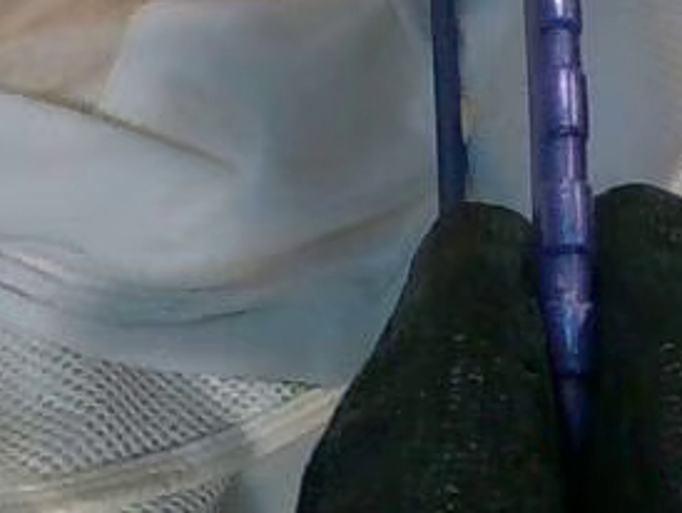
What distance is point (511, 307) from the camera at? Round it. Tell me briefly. I'd say 7cm.
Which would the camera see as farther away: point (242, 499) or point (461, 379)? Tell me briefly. That's point (242, 499).
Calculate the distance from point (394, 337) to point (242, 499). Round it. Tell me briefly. It's about 15cm.
